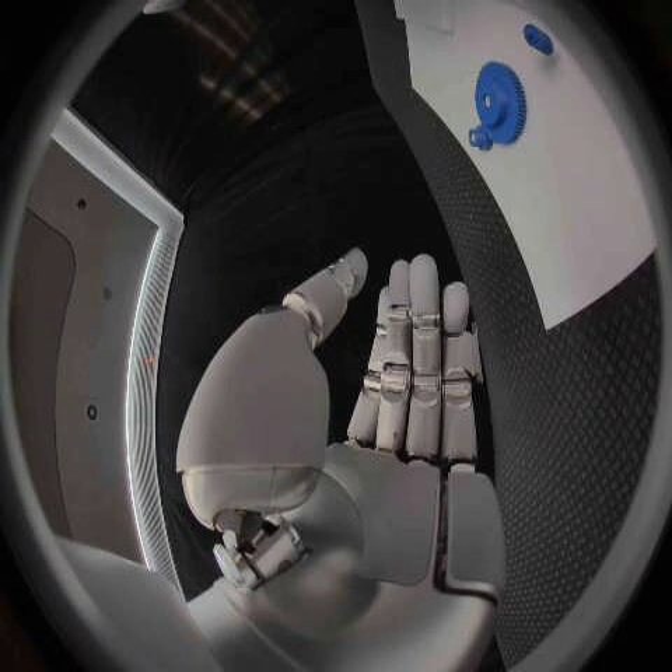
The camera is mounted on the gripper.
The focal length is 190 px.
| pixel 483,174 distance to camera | 15 cm |
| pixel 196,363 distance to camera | 92 cm |
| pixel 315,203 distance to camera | 83 cm |
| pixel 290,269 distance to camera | 80 cm |
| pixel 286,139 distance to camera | 102 cm |
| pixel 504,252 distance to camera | 16 cm |
